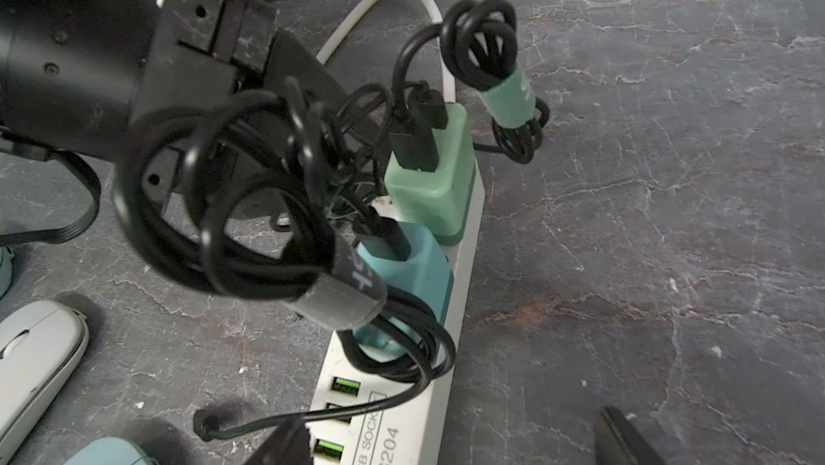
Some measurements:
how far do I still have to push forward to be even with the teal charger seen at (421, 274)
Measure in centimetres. 5.3
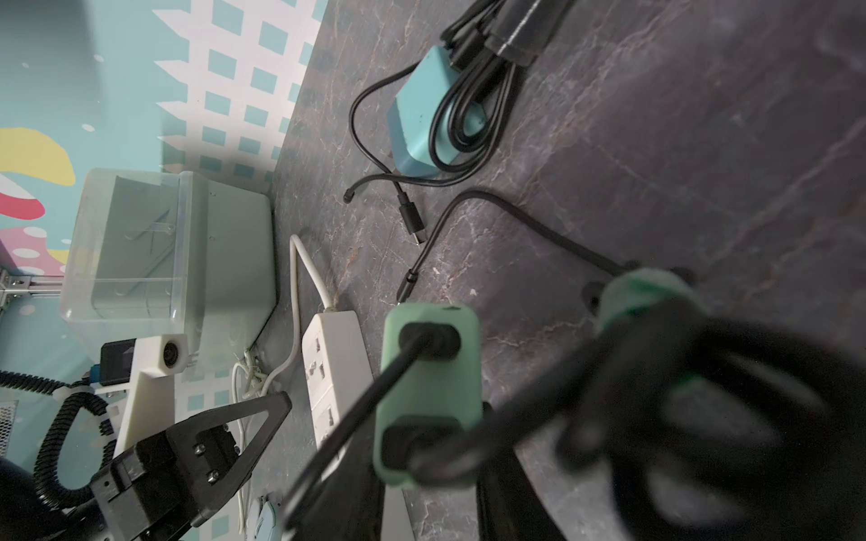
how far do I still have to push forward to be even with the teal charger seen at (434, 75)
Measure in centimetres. 10.1
